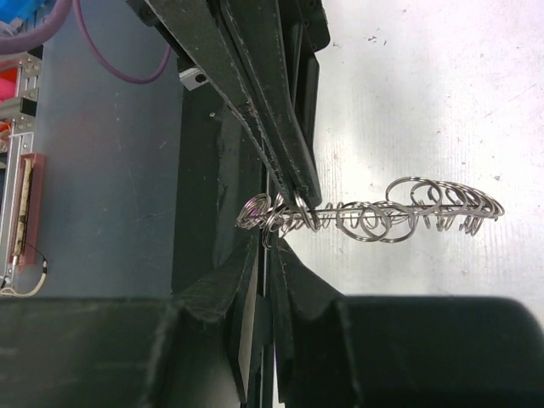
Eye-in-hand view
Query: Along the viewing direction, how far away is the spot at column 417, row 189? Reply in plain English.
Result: Roughly 33.8 cm.
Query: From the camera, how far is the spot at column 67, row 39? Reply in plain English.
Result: Roughly 63.3 cm.
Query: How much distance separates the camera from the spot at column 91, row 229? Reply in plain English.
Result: Close to 54.4 cm.
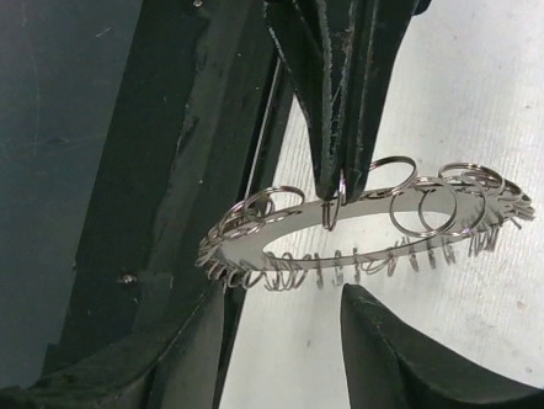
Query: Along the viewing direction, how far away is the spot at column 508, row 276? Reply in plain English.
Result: Roughly 32.4 cm.
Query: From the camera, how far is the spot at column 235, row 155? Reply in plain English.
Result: Roughly 39.8 cm.
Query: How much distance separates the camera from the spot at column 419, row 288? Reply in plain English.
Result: Close to 33.9 cm.
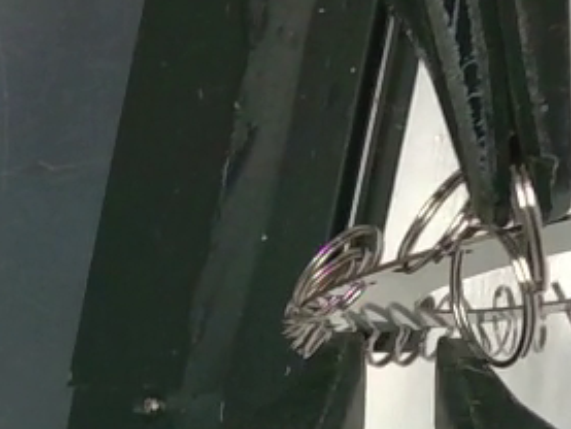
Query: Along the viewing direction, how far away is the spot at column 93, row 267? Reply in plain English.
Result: Roughly 44.0 cm.
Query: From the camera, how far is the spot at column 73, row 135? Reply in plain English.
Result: Roughly 45.8 cm.
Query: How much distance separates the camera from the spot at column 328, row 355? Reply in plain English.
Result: Close to 13.2 cm.
